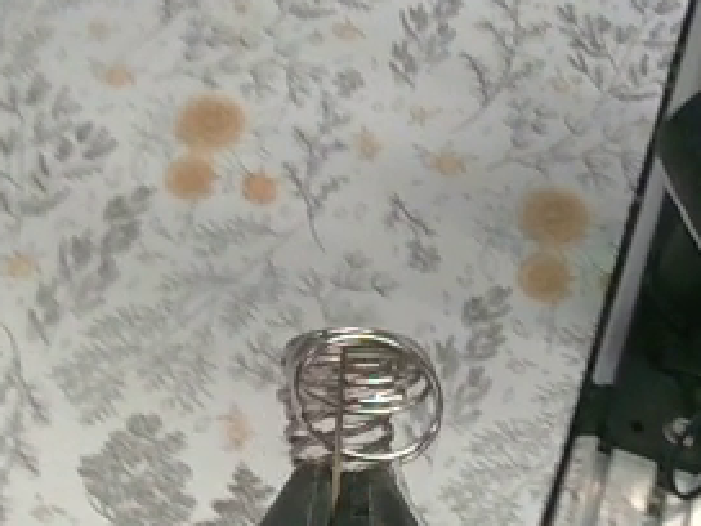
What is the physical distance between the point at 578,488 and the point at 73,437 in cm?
24.5

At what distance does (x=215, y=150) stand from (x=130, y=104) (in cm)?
6.1

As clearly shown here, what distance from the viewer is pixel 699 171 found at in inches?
16.62

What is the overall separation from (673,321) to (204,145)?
0.274 metres

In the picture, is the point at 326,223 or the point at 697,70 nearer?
the point at 326,223

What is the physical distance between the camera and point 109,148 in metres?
0.577

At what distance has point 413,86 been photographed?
0.608m

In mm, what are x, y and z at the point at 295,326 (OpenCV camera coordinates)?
(-29, 33, 518)

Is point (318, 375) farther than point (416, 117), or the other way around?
point (416, 117)

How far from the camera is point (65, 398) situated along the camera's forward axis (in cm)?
49.1

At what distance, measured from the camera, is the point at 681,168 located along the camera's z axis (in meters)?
0.434

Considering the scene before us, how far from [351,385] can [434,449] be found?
34.0 cm

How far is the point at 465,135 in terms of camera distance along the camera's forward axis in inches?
23.20

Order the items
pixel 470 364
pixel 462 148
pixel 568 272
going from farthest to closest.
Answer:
1. pixel 462 148
2. pixel 568 272
3. pixel 470 364

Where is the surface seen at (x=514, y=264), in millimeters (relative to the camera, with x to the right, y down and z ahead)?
(88, 2, 542)

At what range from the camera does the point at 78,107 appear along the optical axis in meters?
0.592

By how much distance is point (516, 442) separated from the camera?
485mm

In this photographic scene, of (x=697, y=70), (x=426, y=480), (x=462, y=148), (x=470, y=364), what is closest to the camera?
(x=426, y=480)

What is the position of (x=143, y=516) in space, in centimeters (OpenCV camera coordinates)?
(-9.7, 11.9, 45.9)

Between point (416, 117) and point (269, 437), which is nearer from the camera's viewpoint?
point (269, 437)

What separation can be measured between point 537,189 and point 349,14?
0.169 metres

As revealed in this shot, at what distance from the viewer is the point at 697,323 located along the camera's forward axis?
0.497 metres

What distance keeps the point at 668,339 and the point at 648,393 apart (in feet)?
0.103
